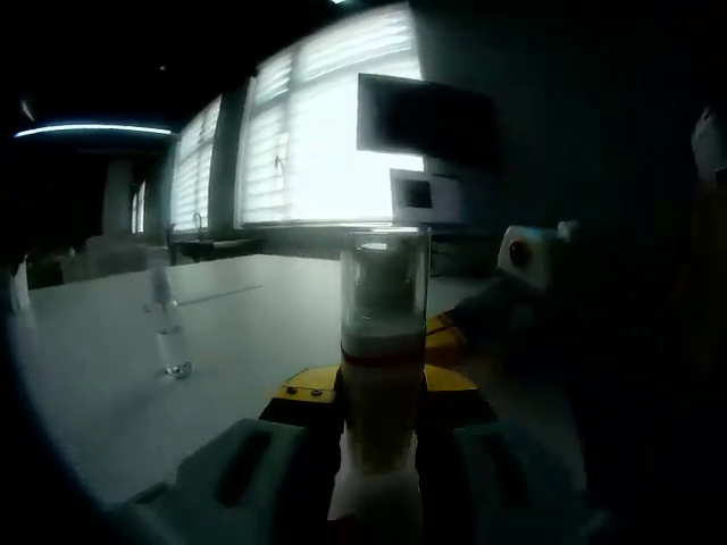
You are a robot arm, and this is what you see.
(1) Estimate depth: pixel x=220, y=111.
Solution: 82.6 in
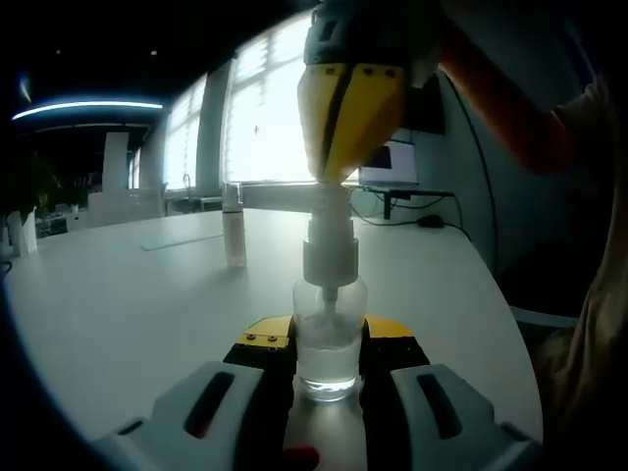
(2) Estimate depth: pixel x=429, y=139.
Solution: 36.2 in
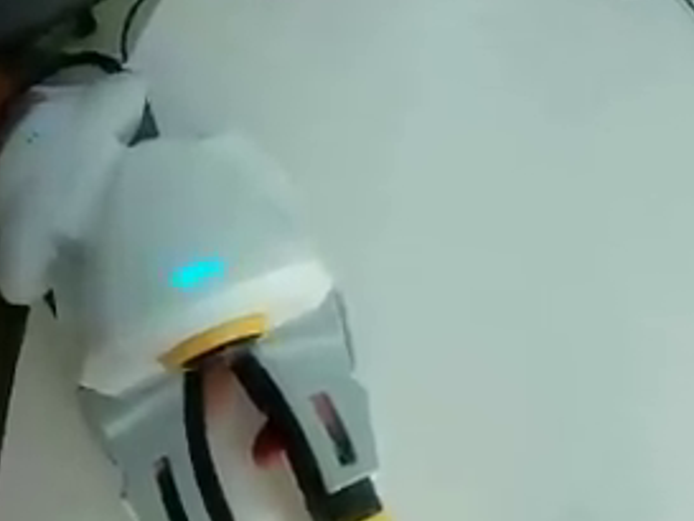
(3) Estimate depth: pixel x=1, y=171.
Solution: 4.4 in
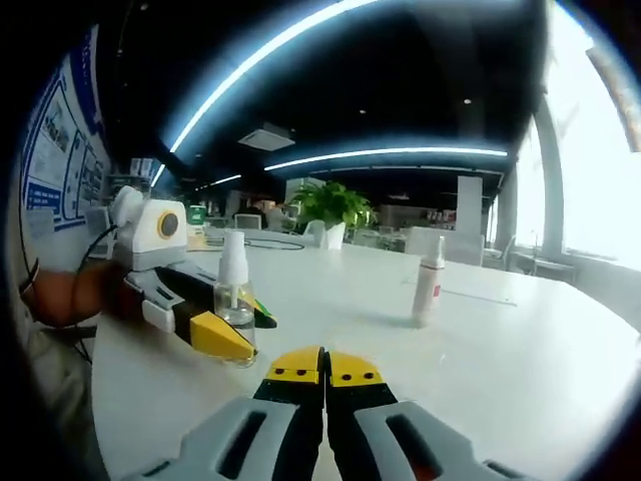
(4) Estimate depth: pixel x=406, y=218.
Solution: 197.2 in
